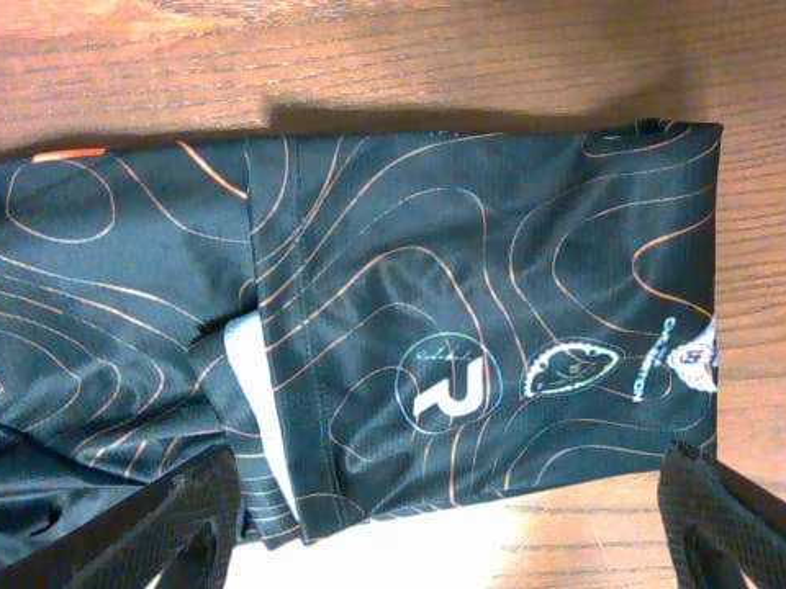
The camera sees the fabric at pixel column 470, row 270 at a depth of 21.1 centimeters.
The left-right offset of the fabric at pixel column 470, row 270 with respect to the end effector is 0.9 centimeters to the right.
